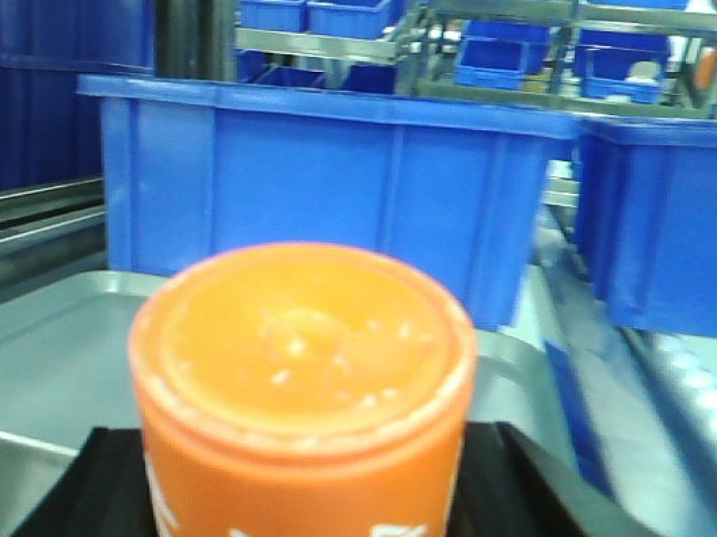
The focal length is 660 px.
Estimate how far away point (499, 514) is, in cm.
8.8
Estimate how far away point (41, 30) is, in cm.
82.6
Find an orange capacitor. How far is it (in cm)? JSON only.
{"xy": [302, 431], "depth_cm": 7.3}
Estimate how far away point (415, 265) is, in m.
0.482
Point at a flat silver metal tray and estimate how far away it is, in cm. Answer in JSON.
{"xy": [22, 370], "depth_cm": 39.5}
